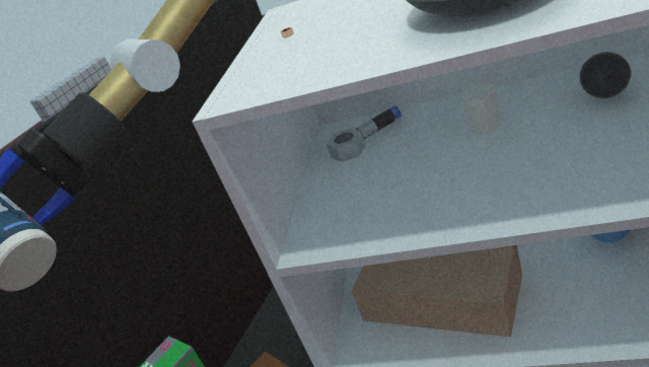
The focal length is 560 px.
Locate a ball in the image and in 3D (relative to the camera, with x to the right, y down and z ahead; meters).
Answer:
(604, 75), at (0.235, -0.091, 0.483)

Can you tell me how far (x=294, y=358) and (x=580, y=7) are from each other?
580 mm

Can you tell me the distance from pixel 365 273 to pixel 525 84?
0.813 feet

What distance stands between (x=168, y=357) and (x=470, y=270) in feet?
1.045

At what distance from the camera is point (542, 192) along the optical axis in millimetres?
431

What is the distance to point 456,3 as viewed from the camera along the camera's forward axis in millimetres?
350

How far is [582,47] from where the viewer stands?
0.555 m

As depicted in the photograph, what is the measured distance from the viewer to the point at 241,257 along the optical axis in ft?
4.577

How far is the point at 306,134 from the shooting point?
0.594 m

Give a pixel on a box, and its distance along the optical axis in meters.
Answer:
[444,291], 0.513 meters

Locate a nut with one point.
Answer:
[343,148]

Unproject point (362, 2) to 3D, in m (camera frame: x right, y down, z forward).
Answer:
(0.033, -0.157, 0.489)

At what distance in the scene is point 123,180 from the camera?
1.078 m

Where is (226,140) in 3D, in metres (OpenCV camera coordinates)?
(-0.072, -0.032, 0.410)

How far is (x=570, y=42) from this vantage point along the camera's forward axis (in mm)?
319

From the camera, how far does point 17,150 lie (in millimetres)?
546
